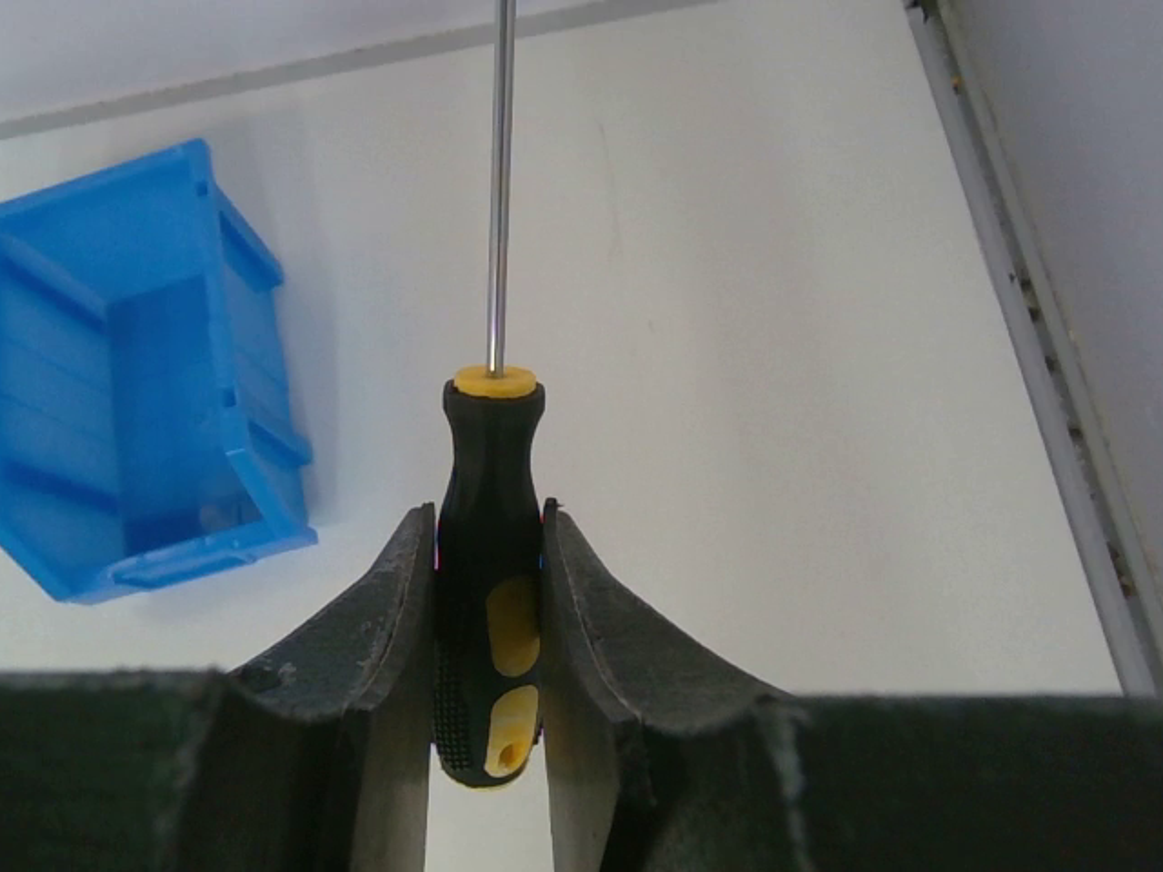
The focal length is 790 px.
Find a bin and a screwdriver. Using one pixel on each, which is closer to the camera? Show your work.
Bin: pixel (49, 382), depth ≈ 48.6 cm
Screwdriver: pixel (489, 445), depth ≈ 12.6 cm
Depths: 12.6 < 48.6
Answer: screwdriver
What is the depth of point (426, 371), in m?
0.520
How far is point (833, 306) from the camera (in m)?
0.491
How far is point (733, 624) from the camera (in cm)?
44.3
